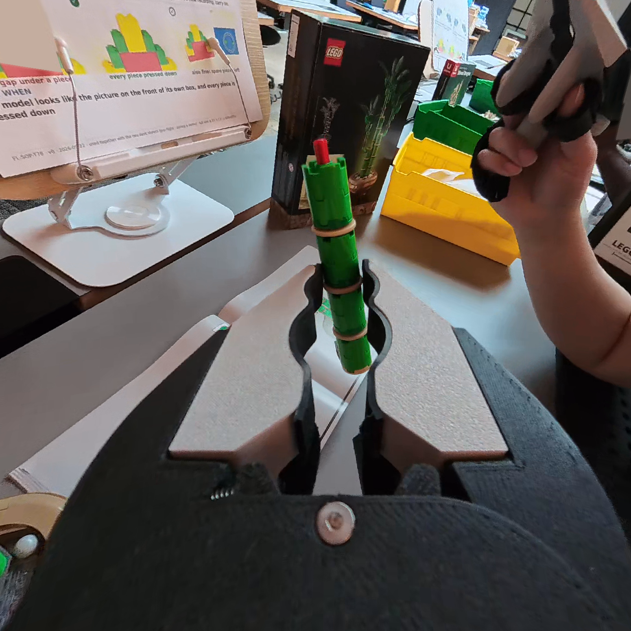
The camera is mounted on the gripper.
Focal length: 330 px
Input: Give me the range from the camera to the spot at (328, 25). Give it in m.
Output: 0.329 m
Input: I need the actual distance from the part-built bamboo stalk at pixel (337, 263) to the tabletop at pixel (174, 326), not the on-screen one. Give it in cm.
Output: 28.0 cm
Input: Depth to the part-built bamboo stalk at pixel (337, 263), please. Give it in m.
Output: 0.131 m
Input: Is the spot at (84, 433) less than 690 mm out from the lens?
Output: yes
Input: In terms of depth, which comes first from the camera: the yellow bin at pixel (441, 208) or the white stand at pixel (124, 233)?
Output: the white stand
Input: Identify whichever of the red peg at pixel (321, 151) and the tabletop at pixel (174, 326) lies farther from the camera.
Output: the tabletop
